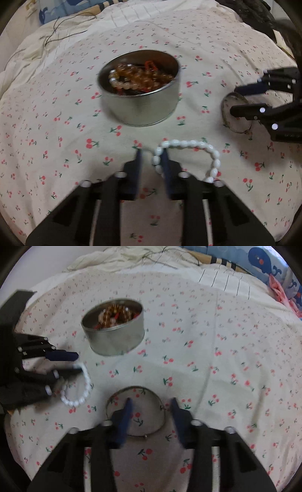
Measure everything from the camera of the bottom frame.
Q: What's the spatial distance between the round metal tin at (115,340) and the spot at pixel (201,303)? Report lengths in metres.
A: 0.220
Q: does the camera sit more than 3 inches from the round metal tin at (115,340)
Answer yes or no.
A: Yes.
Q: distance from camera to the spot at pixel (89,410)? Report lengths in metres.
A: 0.124
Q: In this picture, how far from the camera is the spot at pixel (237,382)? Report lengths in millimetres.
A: 121
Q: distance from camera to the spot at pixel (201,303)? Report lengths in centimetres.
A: 22.2
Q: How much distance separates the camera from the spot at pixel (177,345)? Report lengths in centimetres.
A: 16.1
